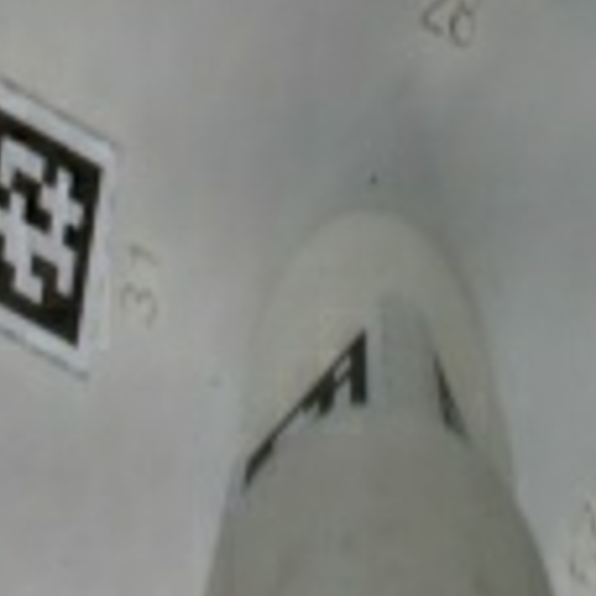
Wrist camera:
### What's the distance to the point at (2,483) from the camera position?
Measured from the camera, the point at (2,483) is 158 millimeters away.

### Who is nearer to the camera, the point at (373,347) or the point at (447,300)?
Comparing the point at (373,347) and the point at (447,300), the smaller distance from the camera belongs to the point at (373,347).

### How far does the point at (363,159) lie from the point of view of this shot?
The range from the camera to the point at (363,159) is 145 millimeters.

### Is the point at (551,546) at a shallower depth than the point at (305,504)? True or false?
False

### Find out if the point at (420,483) is farther than 50 millimeters from the camera
True or false?
True

